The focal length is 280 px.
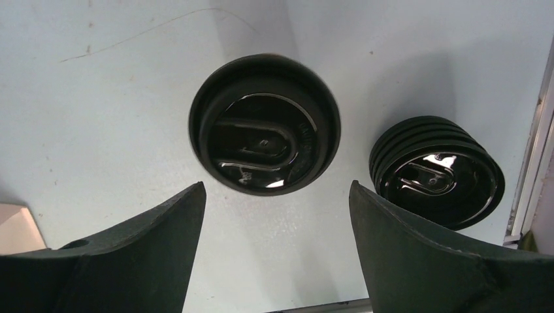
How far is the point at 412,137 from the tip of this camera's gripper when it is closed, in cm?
13.1

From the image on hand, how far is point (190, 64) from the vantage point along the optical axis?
233mm

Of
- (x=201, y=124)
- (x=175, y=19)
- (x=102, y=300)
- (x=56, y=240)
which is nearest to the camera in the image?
(x=102, y=300)

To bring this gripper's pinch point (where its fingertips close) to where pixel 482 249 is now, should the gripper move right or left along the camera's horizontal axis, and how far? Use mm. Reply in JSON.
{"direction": "right", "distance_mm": 51}

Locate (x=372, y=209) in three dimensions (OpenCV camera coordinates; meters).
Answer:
(0.037, 0.021, 0.113)

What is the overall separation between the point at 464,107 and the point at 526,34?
6.7 cm

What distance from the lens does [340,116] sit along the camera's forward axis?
25.6 cm

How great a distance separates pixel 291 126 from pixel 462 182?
0.531 ft

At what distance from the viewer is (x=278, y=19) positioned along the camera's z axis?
215 millimetres

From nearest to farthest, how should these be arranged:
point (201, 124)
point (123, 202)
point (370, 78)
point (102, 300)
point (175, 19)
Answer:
point (102, 300) → point (201, 124) → point (175, 19) → point (370, 78) → point (123, 202)

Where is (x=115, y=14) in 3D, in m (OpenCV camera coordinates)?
(-0.126, -0.109, 0.214)

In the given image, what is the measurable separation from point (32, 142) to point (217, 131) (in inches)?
9.33

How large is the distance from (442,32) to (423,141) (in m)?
0.089

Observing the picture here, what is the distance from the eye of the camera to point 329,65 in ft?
0.766

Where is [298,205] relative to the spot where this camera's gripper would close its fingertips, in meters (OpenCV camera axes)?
(0.022, 0.037, 0.162)

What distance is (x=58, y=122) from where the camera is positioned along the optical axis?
0.259 meters

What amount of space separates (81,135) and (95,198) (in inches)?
3.06

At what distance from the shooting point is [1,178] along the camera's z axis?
292 millimetres

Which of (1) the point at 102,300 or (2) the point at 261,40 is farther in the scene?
(2) the point at 261,40

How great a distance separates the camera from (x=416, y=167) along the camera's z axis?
22.6 centimetres

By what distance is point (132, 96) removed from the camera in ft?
0.811

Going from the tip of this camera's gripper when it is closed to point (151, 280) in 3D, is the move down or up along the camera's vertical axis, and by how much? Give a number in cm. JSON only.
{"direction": "down", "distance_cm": 2.2}

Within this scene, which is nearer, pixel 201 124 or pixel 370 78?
pixel 201 124

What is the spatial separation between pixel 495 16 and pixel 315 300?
0.385m

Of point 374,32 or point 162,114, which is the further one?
point 162,114

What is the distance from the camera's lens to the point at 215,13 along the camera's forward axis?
0.700 ft

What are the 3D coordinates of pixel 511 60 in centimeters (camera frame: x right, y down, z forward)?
(19.3, -8.0, 23.1)
